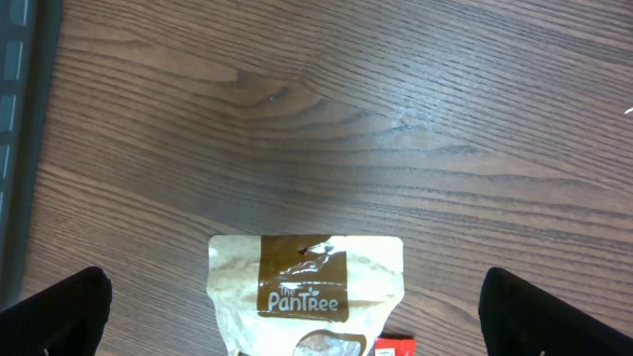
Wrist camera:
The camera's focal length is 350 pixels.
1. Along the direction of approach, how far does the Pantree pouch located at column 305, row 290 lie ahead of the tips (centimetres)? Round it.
13
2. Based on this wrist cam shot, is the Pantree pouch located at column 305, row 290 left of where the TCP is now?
nope
